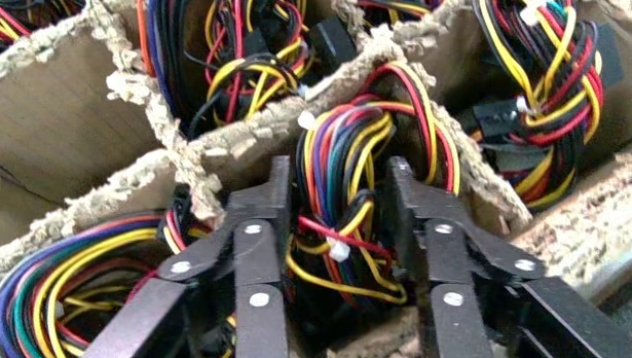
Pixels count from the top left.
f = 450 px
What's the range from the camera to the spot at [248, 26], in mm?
~185 millimeters
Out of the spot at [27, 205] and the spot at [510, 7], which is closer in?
The spot at [510, 7]
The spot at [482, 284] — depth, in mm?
~96 millimeters
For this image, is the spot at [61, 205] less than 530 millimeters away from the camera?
Yep
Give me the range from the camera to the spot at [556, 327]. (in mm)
~80 millimeters
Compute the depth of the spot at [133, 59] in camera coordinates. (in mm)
~177 millimeters
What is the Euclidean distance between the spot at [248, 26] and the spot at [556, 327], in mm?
~156 millimeters
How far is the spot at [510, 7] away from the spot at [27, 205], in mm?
~247 millimeters
